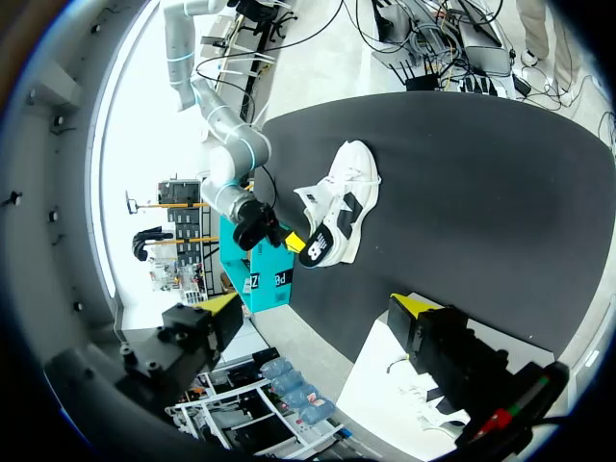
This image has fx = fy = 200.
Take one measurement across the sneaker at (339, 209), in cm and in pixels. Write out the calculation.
Real span ≈ 24.3 cm
Endpoints: (336, 155), (342, 261)
Span in the image = sqrt((342 - 336)^2 + (261 - 155)^2) = 106 px
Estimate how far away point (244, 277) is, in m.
0.832
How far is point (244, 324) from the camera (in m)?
3.112
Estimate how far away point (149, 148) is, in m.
2.124
